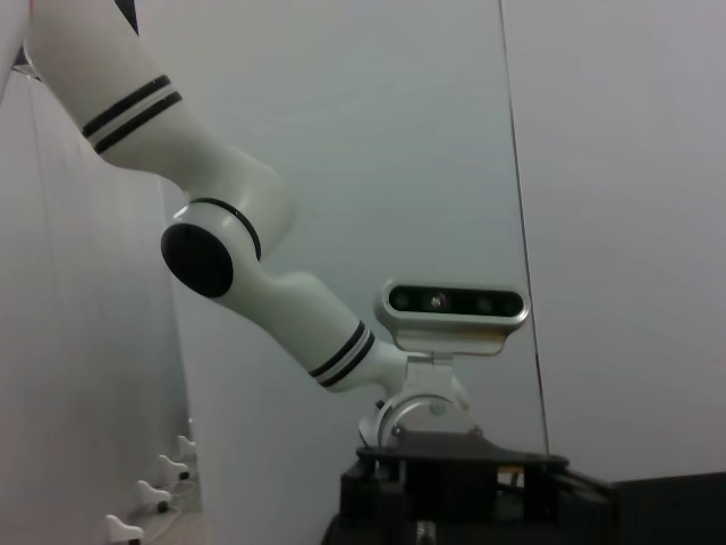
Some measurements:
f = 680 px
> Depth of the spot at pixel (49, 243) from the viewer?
Approx. 214.9 cm
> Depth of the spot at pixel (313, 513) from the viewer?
Approx. 81.3 cm
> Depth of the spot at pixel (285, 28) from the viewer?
Approx. 81.0 cm
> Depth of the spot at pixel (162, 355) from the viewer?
Approx. 283.4 cm
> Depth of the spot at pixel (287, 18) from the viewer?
Approx. 80.9 cm
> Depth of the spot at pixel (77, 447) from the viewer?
Approx. 220.8 cm
